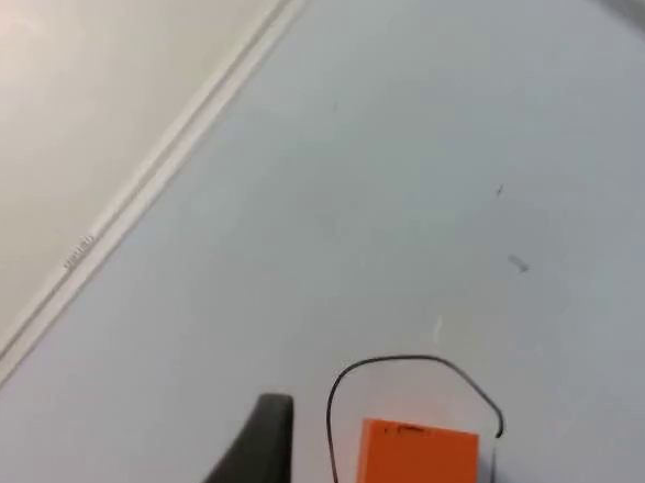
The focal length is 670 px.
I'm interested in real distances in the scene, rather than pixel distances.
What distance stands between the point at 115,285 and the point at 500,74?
0.239 metres

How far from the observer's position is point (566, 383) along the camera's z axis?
0.349m

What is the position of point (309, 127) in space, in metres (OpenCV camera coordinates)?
(-0.007, -0.063, 0.373)

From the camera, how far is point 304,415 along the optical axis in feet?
1.141

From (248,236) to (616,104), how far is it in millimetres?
211

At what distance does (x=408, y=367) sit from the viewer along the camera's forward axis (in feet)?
1.151

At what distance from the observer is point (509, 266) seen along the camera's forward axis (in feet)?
1.176

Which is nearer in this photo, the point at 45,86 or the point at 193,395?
the point at 193,395

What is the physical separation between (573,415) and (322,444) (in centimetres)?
13.0

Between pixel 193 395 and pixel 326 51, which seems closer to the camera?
pixel 193 395

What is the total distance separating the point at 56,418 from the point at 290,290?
0.461 feet

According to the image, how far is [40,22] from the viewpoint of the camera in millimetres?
388

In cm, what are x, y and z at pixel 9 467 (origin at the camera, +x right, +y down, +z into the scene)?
(-16.4, 11.8, 34.7)

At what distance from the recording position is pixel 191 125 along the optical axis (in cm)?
37.6

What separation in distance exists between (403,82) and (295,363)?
165 mm

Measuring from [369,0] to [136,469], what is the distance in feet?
0.930

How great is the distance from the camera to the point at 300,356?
1.159 ft

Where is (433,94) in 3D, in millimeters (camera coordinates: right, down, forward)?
(61, -81, 373)

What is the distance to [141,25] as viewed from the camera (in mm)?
386

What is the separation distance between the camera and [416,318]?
0.355 meters
